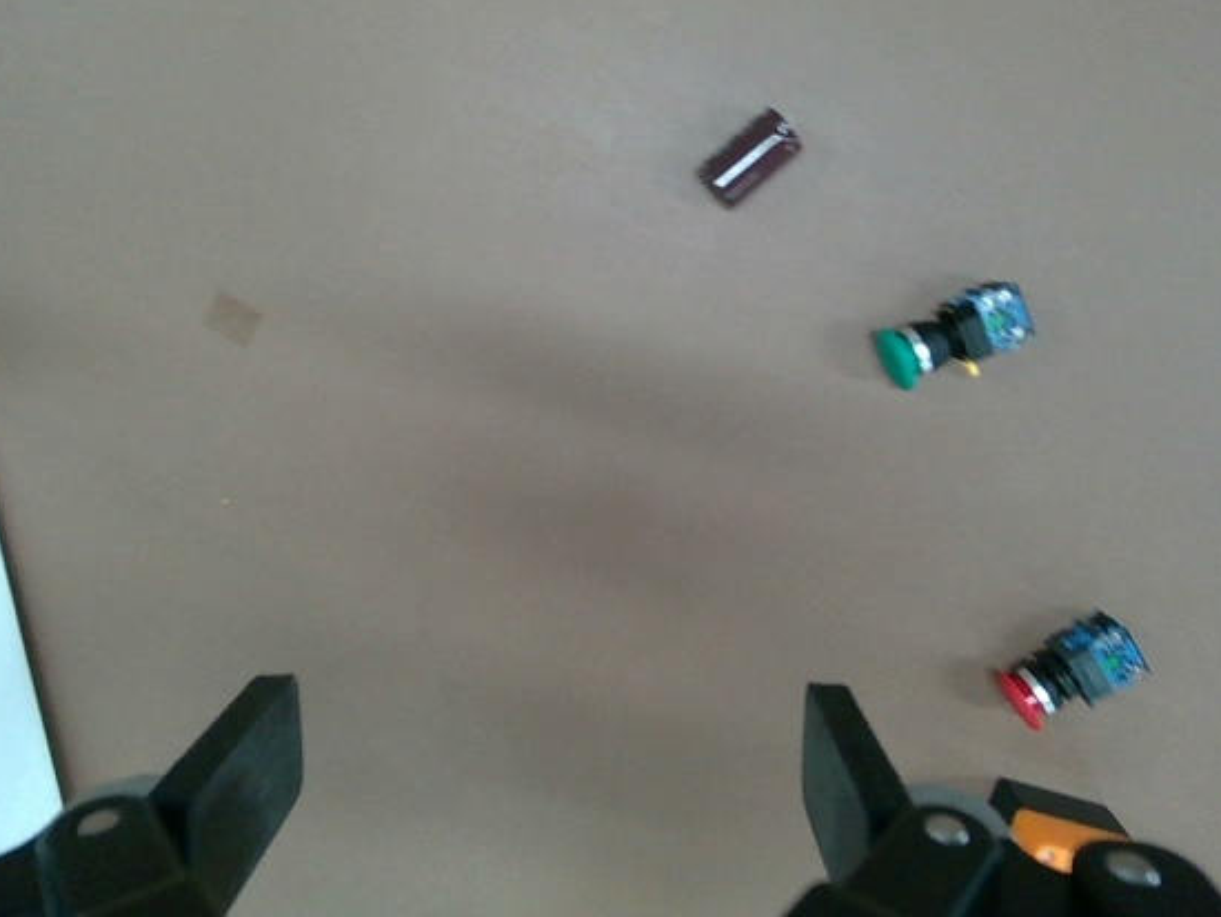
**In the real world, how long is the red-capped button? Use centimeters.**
About 8.1 centimeters

